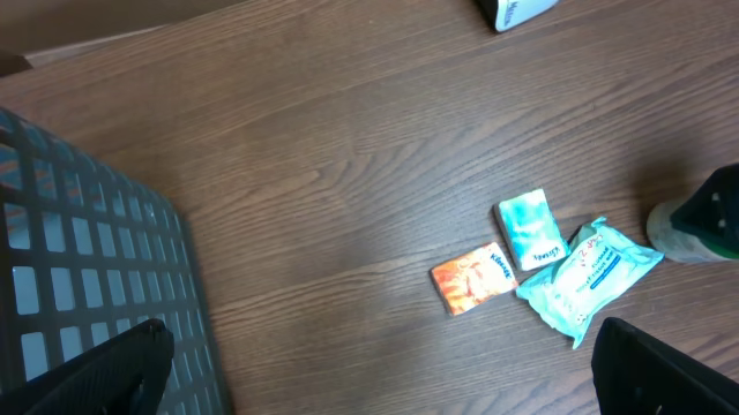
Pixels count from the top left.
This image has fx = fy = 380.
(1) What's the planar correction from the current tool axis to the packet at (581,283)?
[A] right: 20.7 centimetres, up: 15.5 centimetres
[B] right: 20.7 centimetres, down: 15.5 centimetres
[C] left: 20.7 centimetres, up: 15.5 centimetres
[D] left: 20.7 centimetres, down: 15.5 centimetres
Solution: [B]
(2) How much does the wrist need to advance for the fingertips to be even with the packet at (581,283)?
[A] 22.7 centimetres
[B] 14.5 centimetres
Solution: [A]
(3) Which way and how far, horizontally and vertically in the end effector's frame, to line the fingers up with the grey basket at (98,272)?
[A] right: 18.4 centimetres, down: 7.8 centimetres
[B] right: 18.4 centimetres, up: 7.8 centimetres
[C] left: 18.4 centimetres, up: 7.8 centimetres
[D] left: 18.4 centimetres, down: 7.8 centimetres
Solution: [D]
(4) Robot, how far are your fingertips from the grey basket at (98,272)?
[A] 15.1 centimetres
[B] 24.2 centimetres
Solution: [B]
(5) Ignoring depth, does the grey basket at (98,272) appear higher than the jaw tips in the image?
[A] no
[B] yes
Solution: [B]
